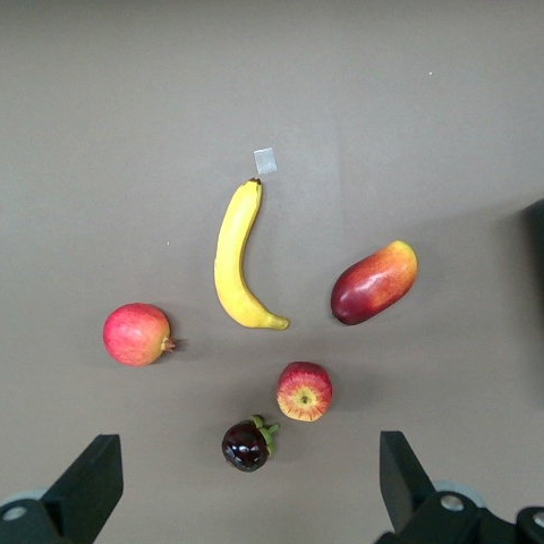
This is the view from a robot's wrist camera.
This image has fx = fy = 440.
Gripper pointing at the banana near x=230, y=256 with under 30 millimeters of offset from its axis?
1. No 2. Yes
1
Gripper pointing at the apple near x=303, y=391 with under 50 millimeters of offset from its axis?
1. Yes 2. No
2
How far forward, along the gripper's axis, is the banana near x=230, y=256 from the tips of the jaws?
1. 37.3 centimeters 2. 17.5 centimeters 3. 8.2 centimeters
1
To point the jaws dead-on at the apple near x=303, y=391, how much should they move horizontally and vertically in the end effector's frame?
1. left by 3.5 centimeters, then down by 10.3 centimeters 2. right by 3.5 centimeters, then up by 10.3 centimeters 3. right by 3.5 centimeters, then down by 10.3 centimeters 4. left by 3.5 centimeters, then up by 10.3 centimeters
3
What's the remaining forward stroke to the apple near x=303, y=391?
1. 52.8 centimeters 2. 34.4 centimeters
2
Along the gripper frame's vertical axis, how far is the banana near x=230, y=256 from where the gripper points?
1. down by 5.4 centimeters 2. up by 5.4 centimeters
2
